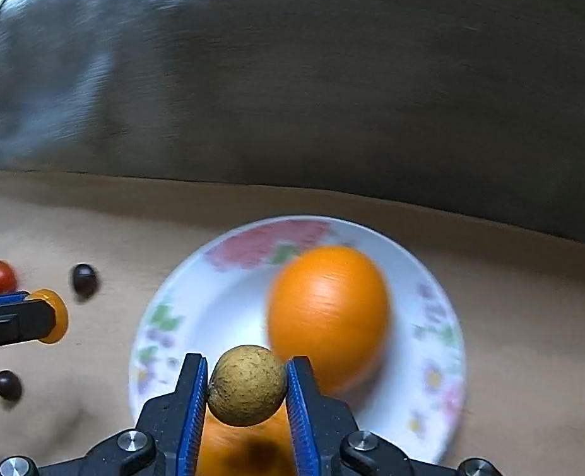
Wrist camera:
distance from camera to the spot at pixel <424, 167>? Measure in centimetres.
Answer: 22.2
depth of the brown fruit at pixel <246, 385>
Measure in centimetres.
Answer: 10.8
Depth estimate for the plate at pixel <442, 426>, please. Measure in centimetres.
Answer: 16.8
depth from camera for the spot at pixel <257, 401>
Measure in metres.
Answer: 0.108
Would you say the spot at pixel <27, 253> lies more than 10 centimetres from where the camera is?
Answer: Yes
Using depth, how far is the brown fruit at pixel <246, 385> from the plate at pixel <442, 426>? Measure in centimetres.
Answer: 11.9
